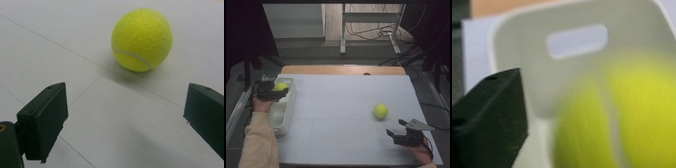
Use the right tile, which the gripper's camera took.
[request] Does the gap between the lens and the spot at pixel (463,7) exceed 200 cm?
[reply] no
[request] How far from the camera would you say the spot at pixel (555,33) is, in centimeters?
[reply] 19.3 cm
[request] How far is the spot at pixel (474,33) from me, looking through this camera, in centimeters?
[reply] 31.5 cm
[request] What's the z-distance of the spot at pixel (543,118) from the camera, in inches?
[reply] 9.2 in
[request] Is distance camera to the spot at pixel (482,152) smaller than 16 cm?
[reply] yes
